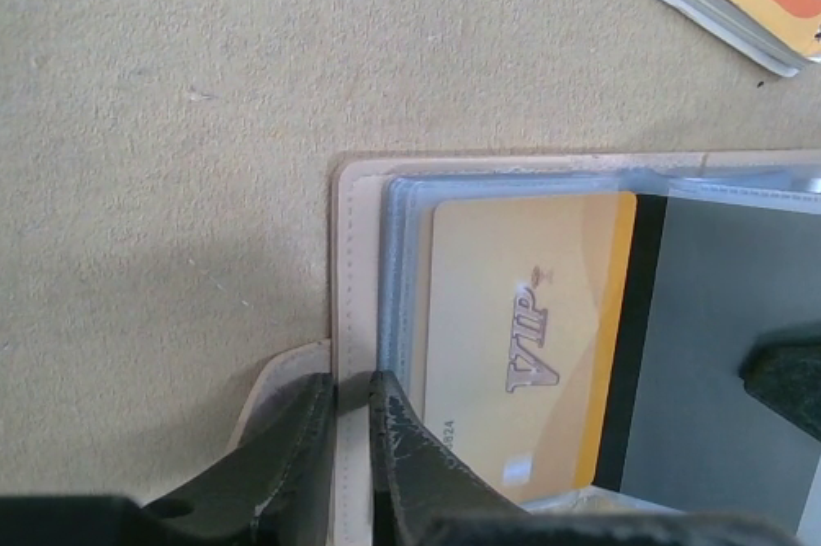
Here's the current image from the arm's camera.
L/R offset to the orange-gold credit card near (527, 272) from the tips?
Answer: right by 42 millimeters
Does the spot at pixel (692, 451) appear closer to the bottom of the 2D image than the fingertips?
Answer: yes
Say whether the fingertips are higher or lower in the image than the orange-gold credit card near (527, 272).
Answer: lower
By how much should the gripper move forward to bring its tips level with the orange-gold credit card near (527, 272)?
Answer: 23 millimeters
